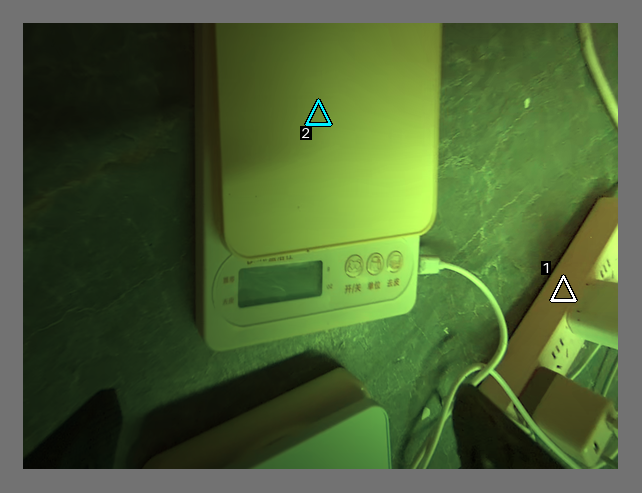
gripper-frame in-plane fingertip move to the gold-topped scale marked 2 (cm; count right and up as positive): [+1.6, +5.1]
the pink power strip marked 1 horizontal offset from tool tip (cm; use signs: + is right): +23.5
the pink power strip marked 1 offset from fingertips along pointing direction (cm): 17.2
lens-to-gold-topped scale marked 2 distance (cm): 16.3
